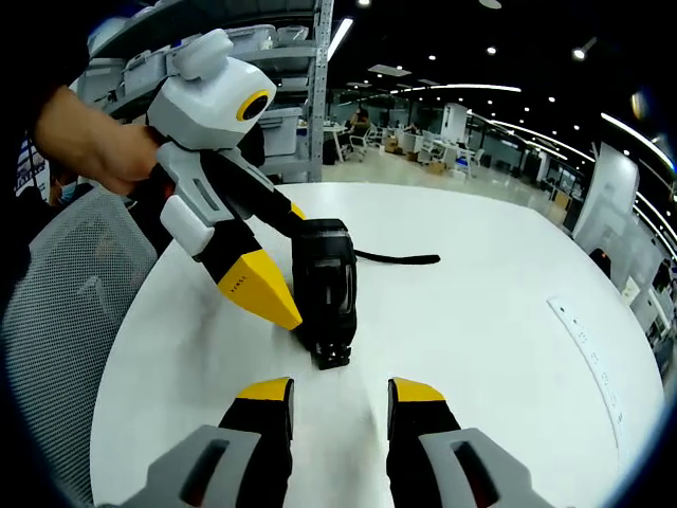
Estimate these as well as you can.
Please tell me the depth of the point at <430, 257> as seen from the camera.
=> The camera is separated from the point at <430, 257> by 0.290 metres.
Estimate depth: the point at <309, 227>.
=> The distance from the camera to the point at <309, 227> is 0.166 metres.
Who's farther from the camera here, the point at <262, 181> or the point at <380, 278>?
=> Between the point at <262, 181> and the point at <380, 278>, the object deeper in the scene is the point at <380, 278>.
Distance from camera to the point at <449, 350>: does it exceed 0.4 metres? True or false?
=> false
